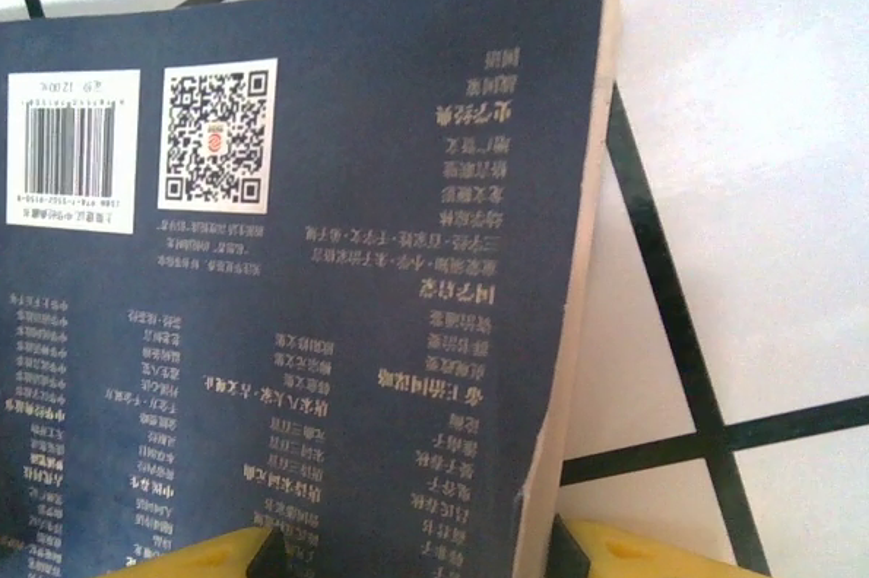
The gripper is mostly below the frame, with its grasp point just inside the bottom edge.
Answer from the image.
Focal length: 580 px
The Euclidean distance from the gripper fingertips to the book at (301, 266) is 2.0 inches.
